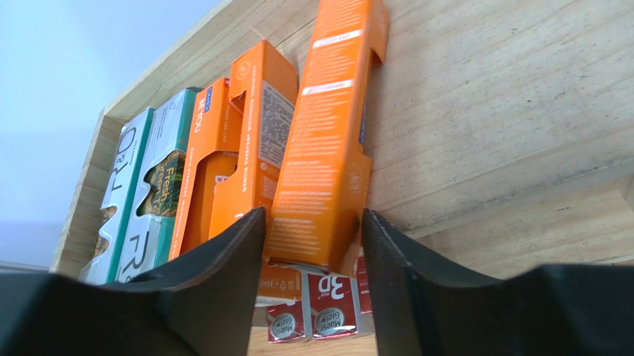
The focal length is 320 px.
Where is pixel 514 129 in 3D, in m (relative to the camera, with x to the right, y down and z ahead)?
(0.086, -0.020, 0.135)

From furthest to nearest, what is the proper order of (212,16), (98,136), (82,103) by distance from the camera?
(82,103) > (98,136) > (212,16)

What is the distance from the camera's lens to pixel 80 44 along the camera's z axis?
0.329m

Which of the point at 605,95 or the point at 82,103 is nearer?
the point at 605,95

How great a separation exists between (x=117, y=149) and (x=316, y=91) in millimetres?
214

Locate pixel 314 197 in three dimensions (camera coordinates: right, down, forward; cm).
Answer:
(0.1, 0.9, 13.7)

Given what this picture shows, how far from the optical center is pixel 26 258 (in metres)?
0.775

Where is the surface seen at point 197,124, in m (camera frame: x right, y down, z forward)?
(-0.079, -0.036, 0.217)

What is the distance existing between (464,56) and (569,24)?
0.138 feet

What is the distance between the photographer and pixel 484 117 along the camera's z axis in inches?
5.68

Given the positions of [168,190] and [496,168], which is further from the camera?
[168,190]

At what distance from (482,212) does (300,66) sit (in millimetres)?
160

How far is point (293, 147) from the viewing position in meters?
0.153

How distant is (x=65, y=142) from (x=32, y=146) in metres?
0.047

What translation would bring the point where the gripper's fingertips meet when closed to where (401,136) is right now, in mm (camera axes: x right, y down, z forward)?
(47, -38, 17)

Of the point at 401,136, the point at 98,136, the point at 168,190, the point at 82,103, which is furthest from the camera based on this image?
the point at 82,103

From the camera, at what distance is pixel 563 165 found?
4.73 inches

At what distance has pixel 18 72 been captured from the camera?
35.1 cm

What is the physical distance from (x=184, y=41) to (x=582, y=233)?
376mm

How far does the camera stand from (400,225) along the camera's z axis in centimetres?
15.0

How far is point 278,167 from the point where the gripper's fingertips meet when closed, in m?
0.037

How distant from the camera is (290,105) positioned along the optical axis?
203 millimetres

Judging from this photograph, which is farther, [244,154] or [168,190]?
[168,190]

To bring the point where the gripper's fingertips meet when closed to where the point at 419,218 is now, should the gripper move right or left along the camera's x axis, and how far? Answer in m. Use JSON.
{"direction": "right", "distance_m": 0.049}

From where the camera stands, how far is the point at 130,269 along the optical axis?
19.8 centimetres

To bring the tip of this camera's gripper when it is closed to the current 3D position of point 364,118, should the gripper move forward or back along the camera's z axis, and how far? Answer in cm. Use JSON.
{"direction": "forward", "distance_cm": 3.2}

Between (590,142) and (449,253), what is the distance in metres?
0.240
